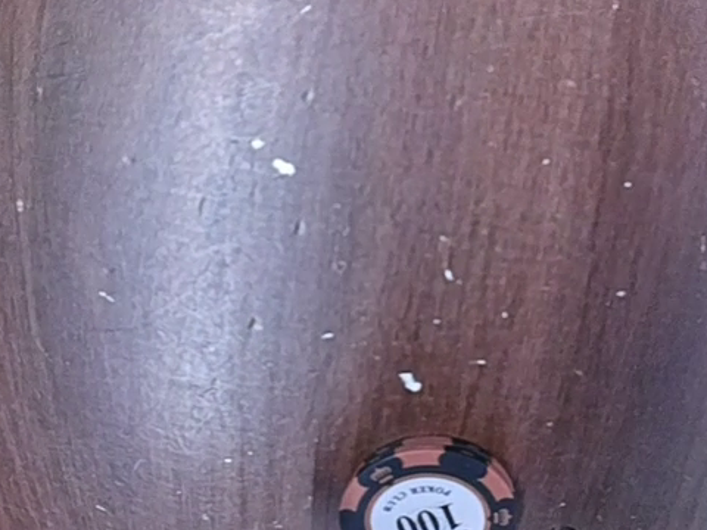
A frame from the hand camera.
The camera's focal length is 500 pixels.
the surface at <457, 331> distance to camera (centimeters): 10
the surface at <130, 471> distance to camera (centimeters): 12
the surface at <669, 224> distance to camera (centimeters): 9
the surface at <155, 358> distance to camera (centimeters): 11
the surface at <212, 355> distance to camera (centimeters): 11
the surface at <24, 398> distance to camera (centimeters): 12
